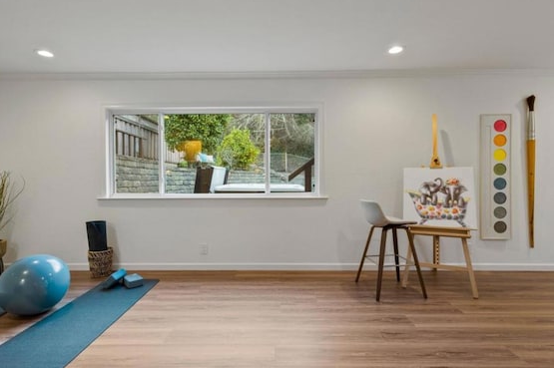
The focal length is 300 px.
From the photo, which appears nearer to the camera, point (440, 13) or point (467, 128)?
point (440, 13)

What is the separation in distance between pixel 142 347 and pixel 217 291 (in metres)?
0.99

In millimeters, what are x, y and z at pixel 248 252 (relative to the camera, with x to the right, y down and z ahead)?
(-340, 799, 3472)

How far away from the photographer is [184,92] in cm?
344

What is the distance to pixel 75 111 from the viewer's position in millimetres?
3398

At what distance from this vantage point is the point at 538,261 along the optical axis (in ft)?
11.3

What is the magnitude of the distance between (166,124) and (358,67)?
234 cm

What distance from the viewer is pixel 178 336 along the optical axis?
6.54 ft

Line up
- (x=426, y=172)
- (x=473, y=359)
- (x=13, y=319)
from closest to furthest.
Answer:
1. (x=473, y=359)
2. (x=13, y=319)
3. (x=426, y=172)

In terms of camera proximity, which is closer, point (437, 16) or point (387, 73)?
point (437, 16)

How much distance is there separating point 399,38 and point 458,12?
48 centimetres

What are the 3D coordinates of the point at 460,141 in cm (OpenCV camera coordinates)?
(207, -49, 343)

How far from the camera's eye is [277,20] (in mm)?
2305

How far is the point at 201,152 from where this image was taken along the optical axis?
3.62m

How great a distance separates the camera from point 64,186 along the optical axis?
341 centimetres

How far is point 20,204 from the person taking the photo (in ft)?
11.1

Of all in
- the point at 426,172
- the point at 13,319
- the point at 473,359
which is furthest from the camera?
the point at 426,172

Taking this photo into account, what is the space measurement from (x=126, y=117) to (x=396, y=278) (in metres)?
3.59

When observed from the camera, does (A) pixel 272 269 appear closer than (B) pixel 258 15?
No

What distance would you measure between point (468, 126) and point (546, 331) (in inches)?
85.0

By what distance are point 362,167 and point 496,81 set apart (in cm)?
177

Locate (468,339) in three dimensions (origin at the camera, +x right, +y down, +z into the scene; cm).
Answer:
(125, 101, 198)

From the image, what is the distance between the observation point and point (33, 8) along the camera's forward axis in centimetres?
209
